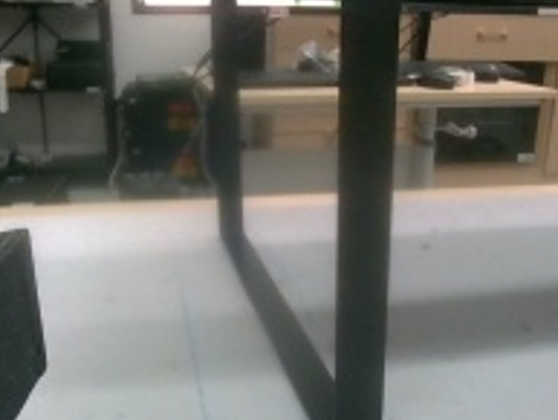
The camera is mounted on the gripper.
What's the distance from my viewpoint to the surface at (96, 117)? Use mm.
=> 3085 mm
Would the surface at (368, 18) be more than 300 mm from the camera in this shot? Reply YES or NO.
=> NO
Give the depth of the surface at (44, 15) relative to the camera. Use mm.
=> 2917 mm
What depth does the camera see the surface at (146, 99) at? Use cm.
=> 207.4 cm
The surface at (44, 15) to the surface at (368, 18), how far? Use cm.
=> 310.7 cm
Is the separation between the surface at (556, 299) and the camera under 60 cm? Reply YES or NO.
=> YES
